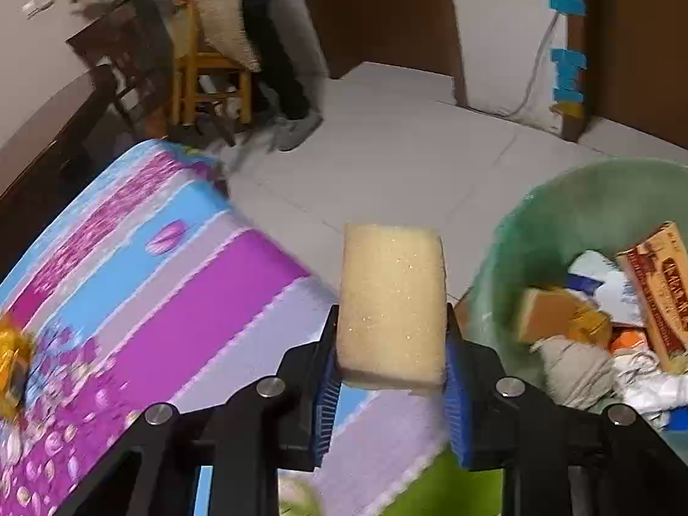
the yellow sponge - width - 0.029 metres
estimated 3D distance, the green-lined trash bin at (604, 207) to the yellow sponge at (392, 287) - 0.233 metres
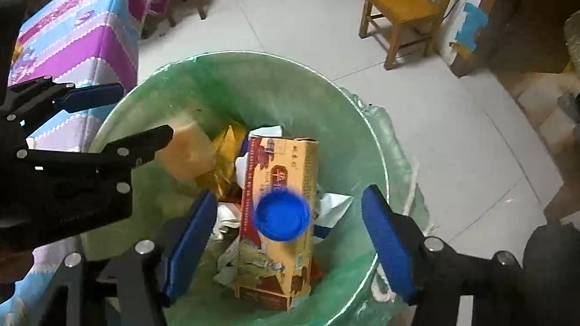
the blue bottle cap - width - 0.038 metres
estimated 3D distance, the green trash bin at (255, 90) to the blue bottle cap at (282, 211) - 0.114 metres
